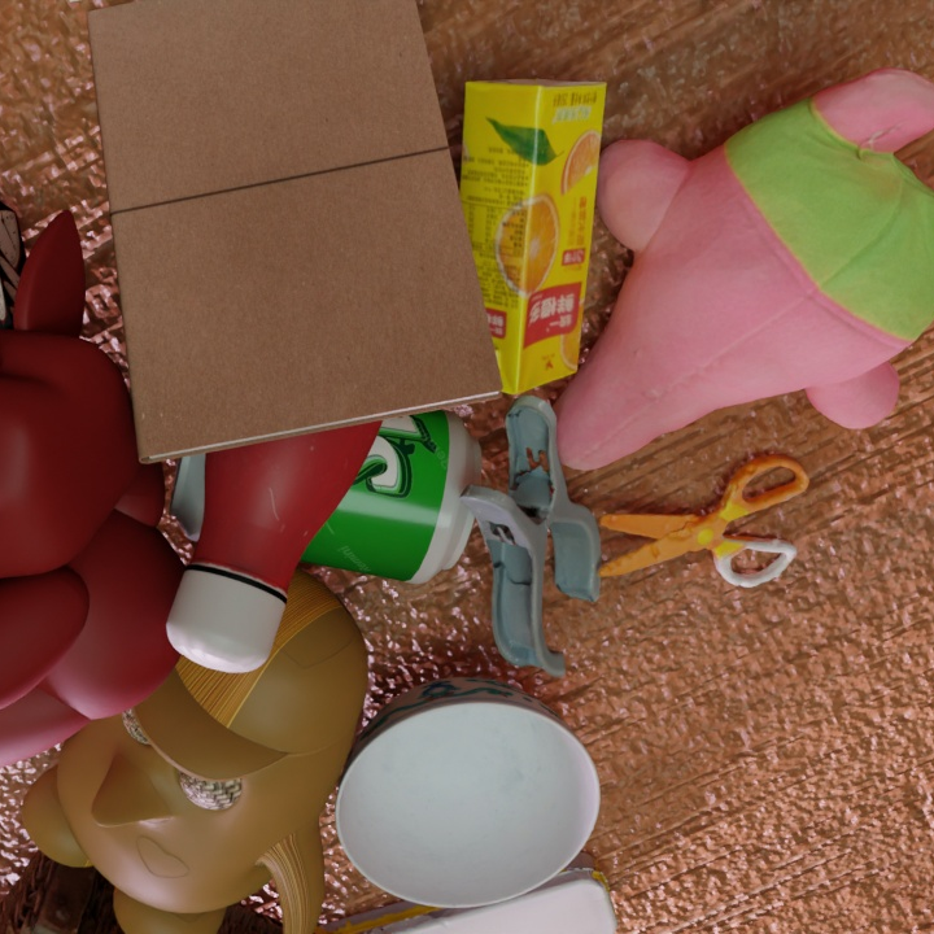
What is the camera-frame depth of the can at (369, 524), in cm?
58.3
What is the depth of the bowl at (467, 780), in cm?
67.6
